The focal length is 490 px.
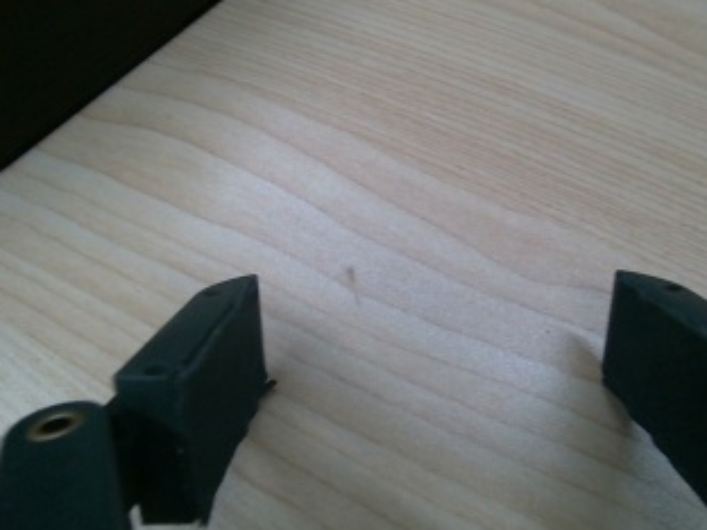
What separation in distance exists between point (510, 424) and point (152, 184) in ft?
0.35

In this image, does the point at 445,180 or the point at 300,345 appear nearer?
the point at 300,345

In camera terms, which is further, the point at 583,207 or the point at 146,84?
the point at 146,84

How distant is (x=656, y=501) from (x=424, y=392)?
0.158 feet

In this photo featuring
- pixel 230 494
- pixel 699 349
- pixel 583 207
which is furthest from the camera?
pixel 583 207

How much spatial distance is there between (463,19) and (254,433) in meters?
0.14

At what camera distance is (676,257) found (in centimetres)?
11.4

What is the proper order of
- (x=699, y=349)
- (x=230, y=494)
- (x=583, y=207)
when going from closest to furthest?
1. (x=699, y=349)
2. (x=230, y=494)
3. (x=583, y=207)

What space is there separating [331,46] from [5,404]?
131mm

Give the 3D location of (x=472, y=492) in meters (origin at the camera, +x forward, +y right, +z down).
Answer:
(0.093, 0.023, 0.044)

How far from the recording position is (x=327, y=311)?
114 mm

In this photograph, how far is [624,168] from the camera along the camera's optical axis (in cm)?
12.8

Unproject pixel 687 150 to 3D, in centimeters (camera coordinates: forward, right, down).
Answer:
(13.0, 9.3, -3.2)

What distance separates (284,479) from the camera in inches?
3.81

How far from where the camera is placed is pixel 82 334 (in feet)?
0.38

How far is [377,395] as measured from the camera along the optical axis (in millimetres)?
103

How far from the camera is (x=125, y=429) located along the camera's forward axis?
0.06m

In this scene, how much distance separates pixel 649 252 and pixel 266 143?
105 mm

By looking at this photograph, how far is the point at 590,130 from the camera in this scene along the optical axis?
136 mm

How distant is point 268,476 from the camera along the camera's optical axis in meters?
0.10

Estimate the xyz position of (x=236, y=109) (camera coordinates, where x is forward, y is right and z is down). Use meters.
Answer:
(0.148, -0.034, -0.046)

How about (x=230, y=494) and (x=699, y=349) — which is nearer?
(x=699, y=349)
